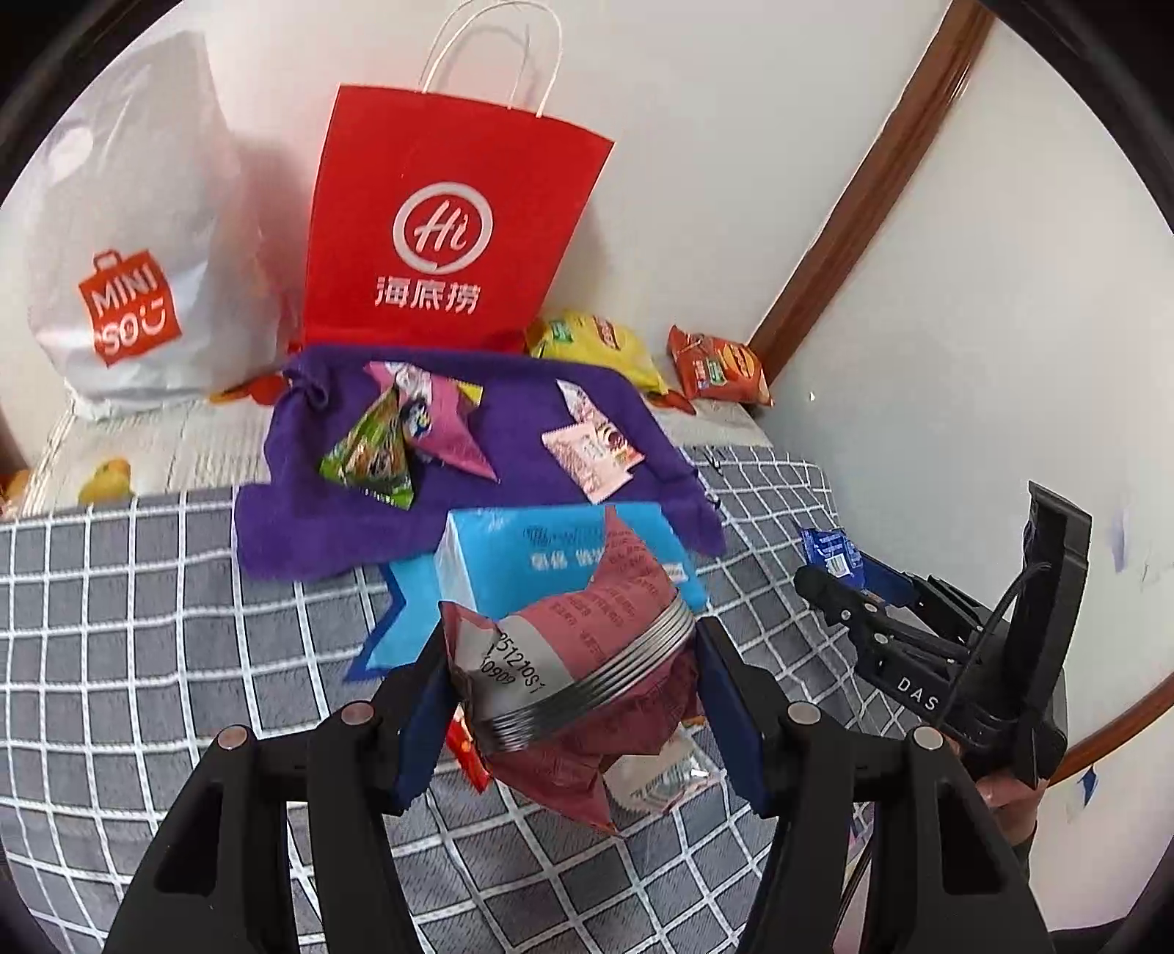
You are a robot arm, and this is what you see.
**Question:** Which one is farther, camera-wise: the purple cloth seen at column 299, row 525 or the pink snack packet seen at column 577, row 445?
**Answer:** pink snack packet

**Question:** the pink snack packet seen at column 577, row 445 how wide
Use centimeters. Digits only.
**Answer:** 4.3

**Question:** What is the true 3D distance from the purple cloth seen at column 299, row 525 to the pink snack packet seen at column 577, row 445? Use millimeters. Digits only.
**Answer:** 241

